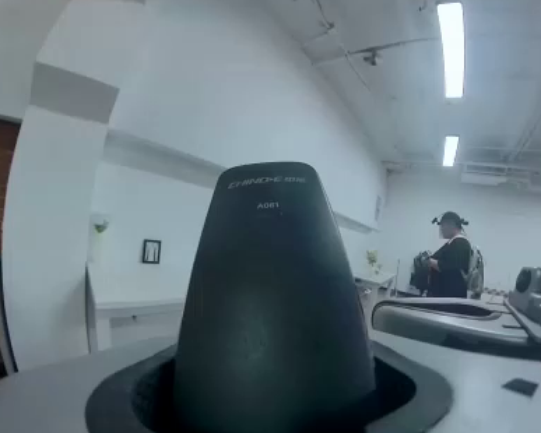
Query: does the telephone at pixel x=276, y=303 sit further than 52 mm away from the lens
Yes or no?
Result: Yes.
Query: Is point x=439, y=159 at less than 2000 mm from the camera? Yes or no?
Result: No.
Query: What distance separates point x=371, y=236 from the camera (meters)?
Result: 4.434 m.
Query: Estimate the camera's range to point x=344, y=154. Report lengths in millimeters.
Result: 2837 mm.
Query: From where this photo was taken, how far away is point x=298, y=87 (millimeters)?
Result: 1959 mm.
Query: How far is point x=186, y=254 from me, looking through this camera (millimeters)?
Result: 1431 mm.
